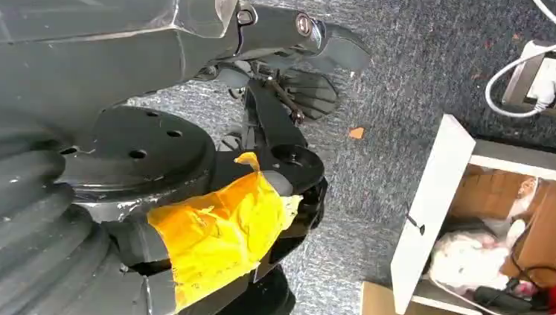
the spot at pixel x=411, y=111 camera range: 580 mm
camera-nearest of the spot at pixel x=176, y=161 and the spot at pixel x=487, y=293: The spot at pixel x=176, y=161
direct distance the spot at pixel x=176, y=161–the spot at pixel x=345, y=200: 565 mm
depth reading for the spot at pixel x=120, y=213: 153 mm
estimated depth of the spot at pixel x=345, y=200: 694 mm
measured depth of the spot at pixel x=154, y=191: 158 mm
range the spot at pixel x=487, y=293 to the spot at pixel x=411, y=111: 371 mm
